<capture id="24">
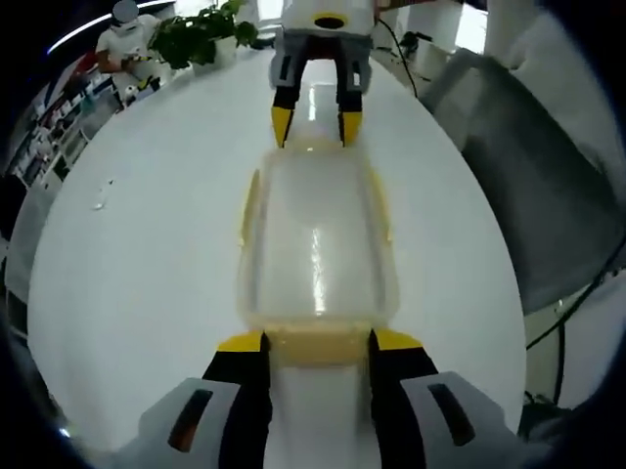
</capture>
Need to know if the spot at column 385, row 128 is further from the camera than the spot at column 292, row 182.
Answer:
yes
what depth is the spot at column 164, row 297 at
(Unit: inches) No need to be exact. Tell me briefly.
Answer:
6 in from the camera.
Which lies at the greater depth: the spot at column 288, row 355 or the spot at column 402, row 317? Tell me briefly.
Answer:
Probably the spot at column 402, row 317.
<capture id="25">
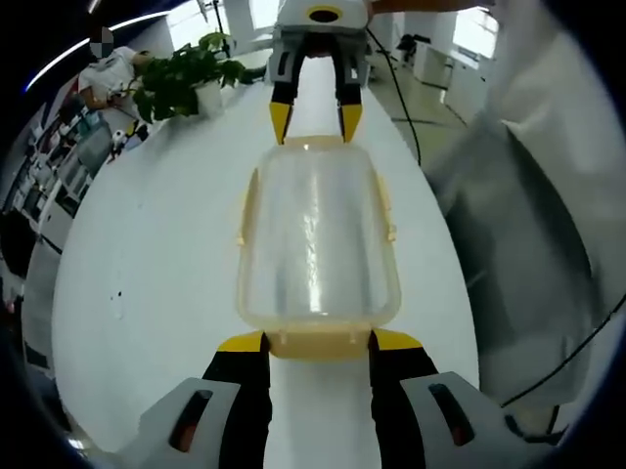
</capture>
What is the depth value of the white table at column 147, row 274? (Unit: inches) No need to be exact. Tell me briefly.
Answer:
Estimated at 10 in.
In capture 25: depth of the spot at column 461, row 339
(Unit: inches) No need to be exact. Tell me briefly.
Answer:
Its depth is about 8 in.
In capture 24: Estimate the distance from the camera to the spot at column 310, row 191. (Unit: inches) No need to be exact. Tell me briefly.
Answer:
The depth is 8 in.
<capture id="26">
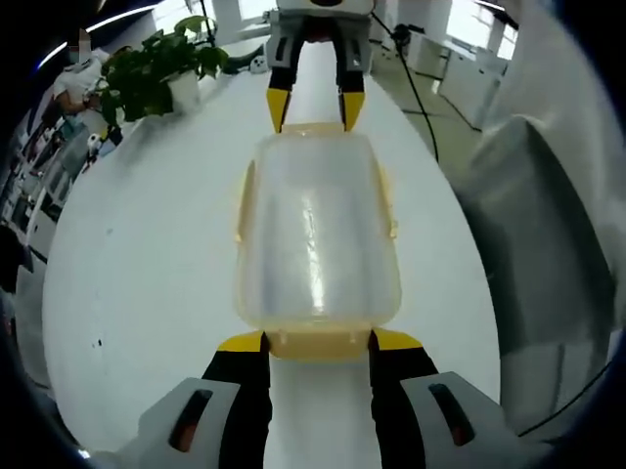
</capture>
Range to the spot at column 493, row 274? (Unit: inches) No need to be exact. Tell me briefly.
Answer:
The depth is 8 in.
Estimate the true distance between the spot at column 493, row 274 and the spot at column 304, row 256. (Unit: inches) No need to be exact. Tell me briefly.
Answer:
Best guess: 10 in.
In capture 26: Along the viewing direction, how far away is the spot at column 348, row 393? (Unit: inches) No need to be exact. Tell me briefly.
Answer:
Roughly 6 in from the viewpoint.
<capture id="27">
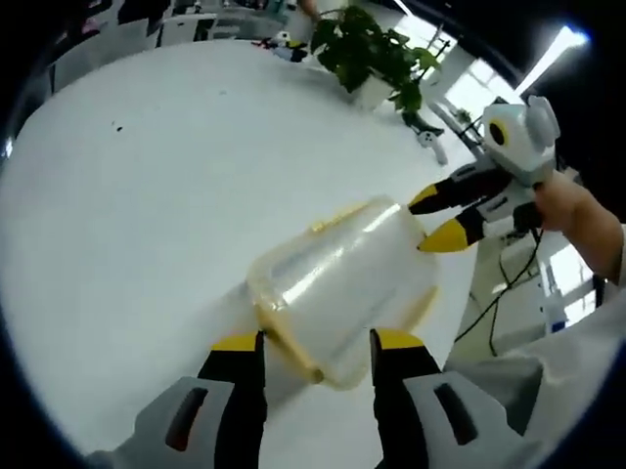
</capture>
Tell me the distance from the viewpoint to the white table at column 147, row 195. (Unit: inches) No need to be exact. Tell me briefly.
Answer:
Looks like 7 in.
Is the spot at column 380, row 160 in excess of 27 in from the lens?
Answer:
no
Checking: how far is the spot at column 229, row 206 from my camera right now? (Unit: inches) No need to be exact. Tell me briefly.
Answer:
Its depth is about 8 in.
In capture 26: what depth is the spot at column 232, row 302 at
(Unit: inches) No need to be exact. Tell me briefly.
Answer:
Maybe 8 in.
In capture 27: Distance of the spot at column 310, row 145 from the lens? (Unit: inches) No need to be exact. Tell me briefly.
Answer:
It's 12 in away.
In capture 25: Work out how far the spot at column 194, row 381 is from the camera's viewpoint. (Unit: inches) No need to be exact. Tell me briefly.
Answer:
Somewhere near 2 in.
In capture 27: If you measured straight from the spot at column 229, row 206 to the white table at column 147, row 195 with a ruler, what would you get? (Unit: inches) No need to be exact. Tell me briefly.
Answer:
About 4 in apart.
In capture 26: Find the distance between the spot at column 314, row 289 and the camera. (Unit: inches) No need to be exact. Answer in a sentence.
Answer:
The camera is 7 in from the spot at column 314, row 289.
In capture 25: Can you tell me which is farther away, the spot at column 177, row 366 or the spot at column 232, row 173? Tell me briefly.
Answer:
The spot at column 232, row 173, by depth.
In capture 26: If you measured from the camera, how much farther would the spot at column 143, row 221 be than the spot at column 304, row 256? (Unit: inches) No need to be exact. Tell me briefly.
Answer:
It's 2 in farther away.
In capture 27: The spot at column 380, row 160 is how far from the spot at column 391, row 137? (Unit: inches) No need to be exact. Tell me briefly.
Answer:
Around 7 in, point to point.
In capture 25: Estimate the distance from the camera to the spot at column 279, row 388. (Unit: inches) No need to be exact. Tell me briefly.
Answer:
Somewhere near 8 in.
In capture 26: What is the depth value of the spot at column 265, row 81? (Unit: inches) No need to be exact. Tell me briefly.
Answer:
17 in, roughly.
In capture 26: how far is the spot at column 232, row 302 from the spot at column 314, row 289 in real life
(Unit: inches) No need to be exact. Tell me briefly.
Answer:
About 4 in apart.
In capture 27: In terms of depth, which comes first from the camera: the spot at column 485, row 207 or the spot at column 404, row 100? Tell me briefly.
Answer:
The spot at column 485, row 207, I think.
